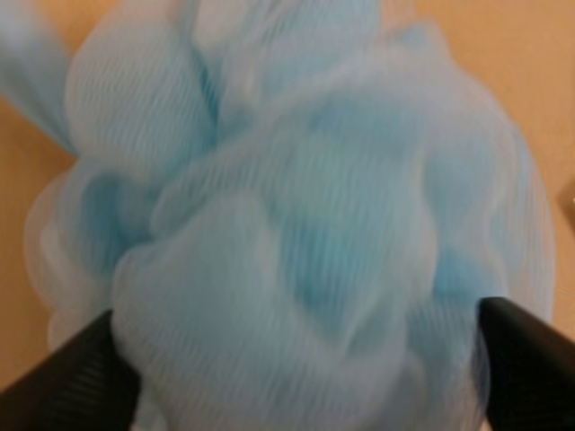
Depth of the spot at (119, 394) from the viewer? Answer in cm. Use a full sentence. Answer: The spot at (119, 394) sits 11 centimeters from the camera.
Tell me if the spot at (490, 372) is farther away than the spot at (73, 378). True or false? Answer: true
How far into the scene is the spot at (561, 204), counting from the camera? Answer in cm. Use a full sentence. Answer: The camera is separated from the spot at (561, 204) by 24 centimeters.
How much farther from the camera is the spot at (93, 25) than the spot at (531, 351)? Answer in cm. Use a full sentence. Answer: The spot at (93, 25) is more remote from the camera than the spot at (531, 351) by 13 centimeters.
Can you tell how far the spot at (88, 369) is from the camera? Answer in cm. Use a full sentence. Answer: The distance between the camera and the spot at (88, 369) comes out to 9 centimeters.
